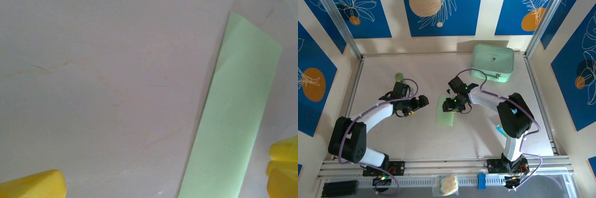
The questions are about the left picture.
distance from fingertips to the strip at 232,120 (m) ... 0.149
